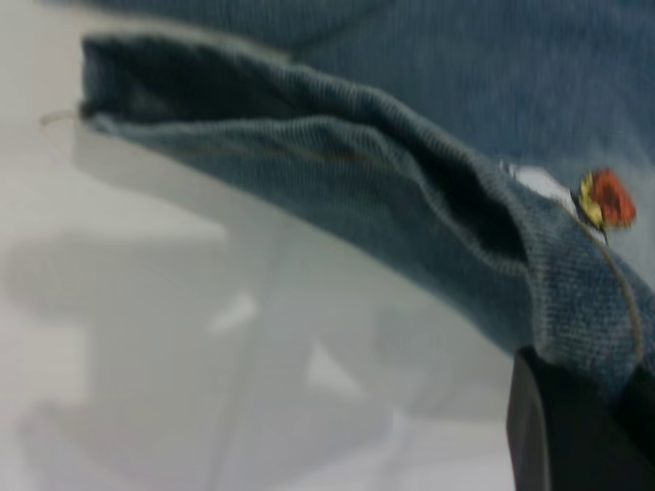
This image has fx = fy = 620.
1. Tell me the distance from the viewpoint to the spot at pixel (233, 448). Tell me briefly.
About 258 millimeters from the camera.
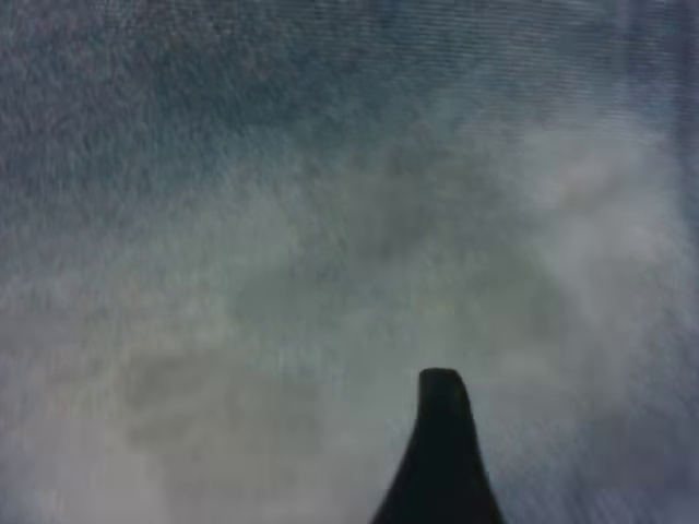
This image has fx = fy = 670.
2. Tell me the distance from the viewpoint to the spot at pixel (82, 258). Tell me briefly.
About 161 millimeters from the camera.
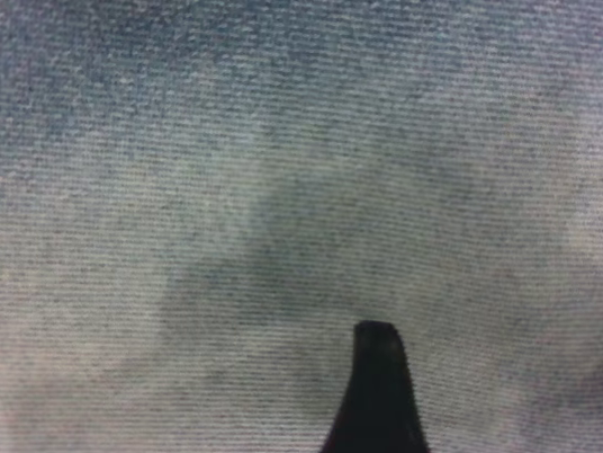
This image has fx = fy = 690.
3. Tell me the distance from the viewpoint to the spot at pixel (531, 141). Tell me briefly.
About 127 millimeters from the camera.
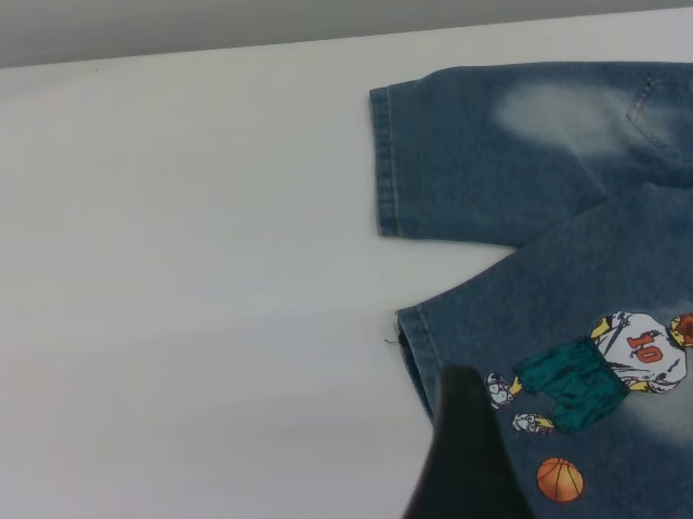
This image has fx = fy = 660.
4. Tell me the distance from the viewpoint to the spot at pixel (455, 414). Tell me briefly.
About 105 millimeters from the camera.
